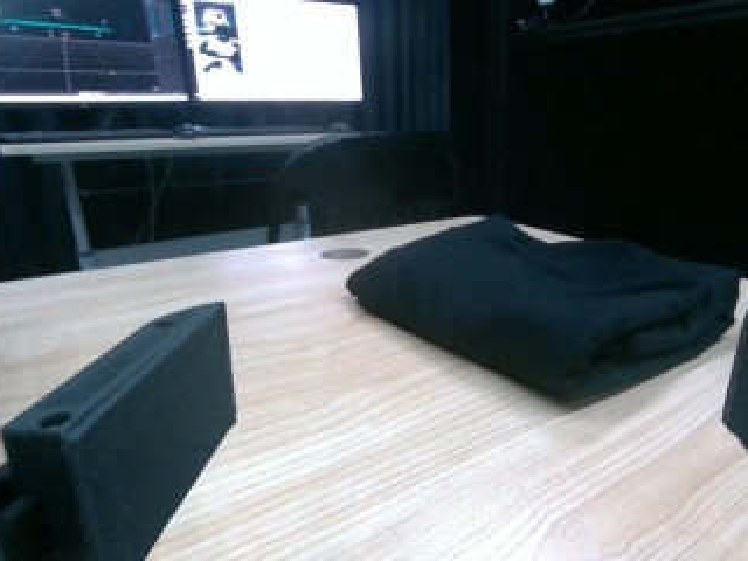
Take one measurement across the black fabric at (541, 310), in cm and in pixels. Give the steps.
Real size ≈ 23.8 cm
Opposite edges: (353, 273), (709, 343)
Size in the image = √((709 − 353)² + (343 − 273)²) = 363 px
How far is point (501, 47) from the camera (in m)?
1.459
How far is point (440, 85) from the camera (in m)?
2.493
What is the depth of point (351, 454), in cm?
21.3
